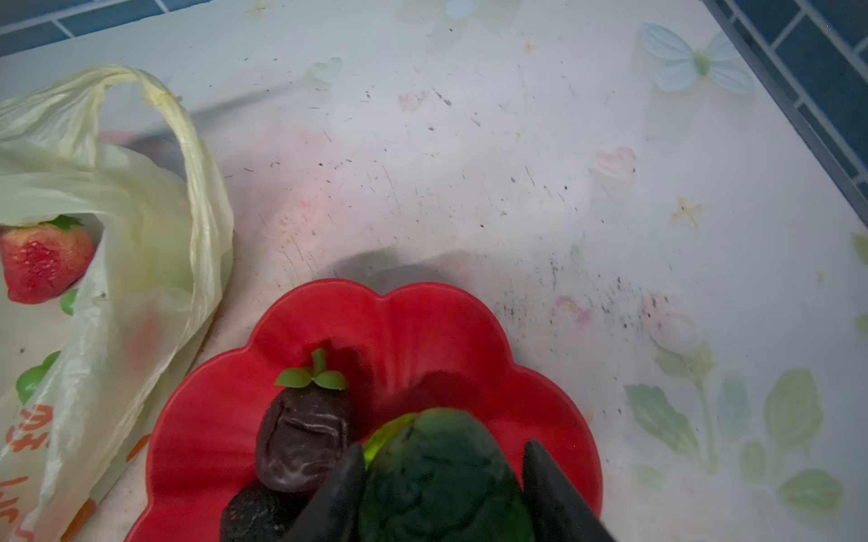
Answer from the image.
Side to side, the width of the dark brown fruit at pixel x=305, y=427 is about 53mm.
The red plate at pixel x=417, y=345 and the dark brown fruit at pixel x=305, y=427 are 81mm apart.
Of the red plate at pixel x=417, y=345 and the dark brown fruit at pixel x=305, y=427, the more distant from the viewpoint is the red plate.
